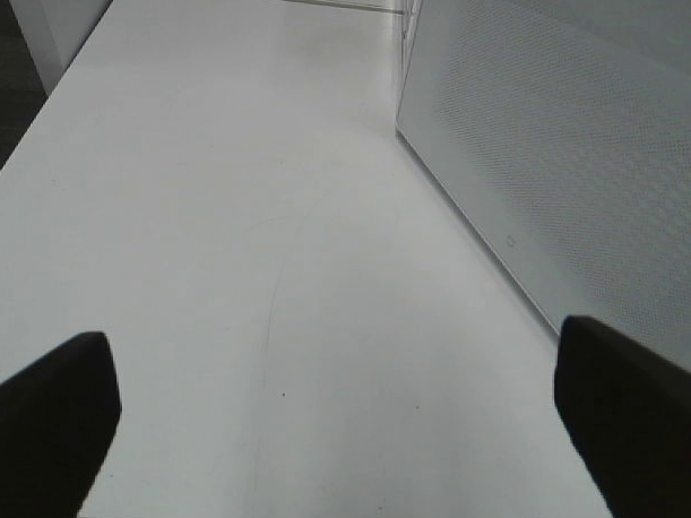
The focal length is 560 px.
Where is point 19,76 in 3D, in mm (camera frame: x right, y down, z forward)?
(-1007, -565, 1707)

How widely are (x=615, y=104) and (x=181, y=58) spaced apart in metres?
0.462

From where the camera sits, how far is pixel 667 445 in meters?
0.088

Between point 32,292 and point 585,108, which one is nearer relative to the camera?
point 585,108

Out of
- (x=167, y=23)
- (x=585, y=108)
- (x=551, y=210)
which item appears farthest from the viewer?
(x=167, y=23)

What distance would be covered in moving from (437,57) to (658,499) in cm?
42.3

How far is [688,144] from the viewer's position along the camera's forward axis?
279mm

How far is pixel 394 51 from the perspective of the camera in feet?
2.122

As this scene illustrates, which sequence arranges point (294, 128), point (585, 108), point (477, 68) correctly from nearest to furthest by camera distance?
point (585, 108), point (477, 68), point (294, 128)

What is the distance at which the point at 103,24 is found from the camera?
631mm

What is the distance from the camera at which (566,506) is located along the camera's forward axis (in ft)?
1.180

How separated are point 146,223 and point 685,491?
1.450 ft

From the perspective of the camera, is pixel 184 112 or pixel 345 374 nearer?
pixel 345 374

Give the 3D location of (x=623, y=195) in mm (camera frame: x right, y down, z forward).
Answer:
(160, -37, 324)

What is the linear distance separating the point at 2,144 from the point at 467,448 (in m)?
1.604

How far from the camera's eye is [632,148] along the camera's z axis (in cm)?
30.9

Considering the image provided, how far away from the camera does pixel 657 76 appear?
0.282 metres

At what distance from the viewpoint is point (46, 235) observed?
17.64 inches

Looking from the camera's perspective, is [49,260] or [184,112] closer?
[49,260]

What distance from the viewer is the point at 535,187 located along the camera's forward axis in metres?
0.393

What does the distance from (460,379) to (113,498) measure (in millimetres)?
236

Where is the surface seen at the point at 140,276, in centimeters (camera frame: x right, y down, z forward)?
(-15.8, 1.3, 43.2)

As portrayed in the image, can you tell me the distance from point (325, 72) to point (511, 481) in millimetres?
445
